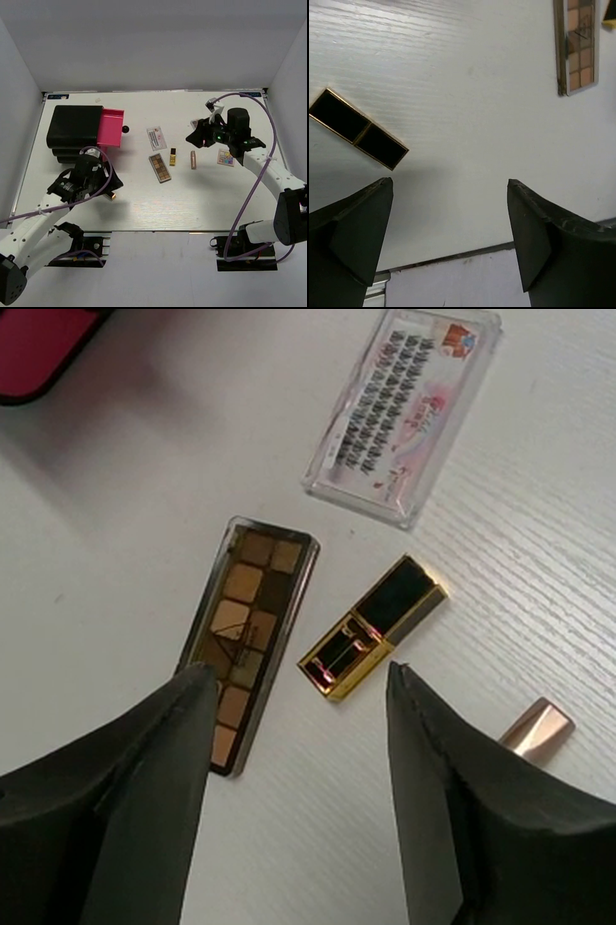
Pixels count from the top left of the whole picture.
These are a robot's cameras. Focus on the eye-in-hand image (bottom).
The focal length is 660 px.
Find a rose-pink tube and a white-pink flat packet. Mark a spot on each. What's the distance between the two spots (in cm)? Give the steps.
Rose-pink tube: pixel (534, 727), depth ~ 27.4 cm
White-pink flat packet: pixel (400, 405), depth ~ 34.8 cm
Gap across the image ~ 16.4 cm
Depth gap = 34.8 - 27.4 = 7.4 cm
Total distance = sqrt(gap across the image**2 + depth gap**2) = sqrt(16.4**2 + 7.4**2) = 18.0 cm
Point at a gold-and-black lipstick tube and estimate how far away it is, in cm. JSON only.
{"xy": [373, 629], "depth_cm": 30.4}
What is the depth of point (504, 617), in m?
0.306
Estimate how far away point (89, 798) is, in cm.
7.6
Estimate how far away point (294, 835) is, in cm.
31.7
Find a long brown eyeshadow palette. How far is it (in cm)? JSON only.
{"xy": [247, 635], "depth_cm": 34.4}
